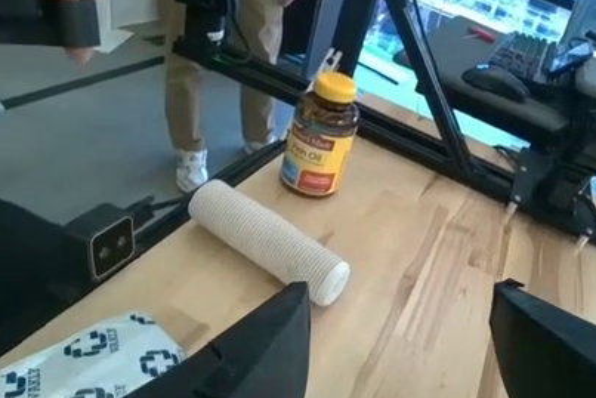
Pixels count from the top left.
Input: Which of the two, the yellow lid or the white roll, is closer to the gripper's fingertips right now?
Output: The white roll
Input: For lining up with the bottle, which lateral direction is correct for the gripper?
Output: Left
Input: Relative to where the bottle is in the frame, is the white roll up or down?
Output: Down
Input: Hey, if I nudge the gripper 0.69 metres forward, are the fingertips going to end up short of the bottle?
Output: No
